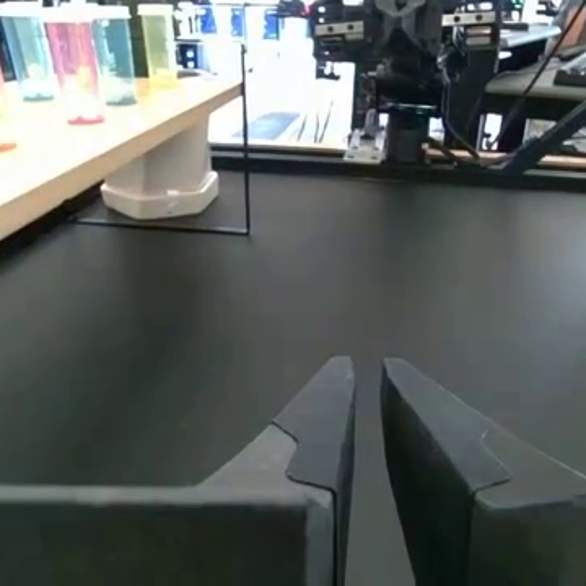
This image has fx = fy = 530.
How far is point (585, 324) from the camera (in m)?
0.397
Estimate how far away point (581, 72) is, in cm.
98.5
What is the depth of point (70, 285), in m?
0.440
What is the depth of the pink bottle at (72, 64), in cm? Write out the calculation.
Physical size ≈ 2.3 cm
Edges: (54, 66), (96, 62)
Size in the image = √((96 - 54)² + (66 - 62)²) = 42 px
Distance from the camera = focal length × physical size / size in the image = 530 × 2.3 / 42 = 29.0 cm
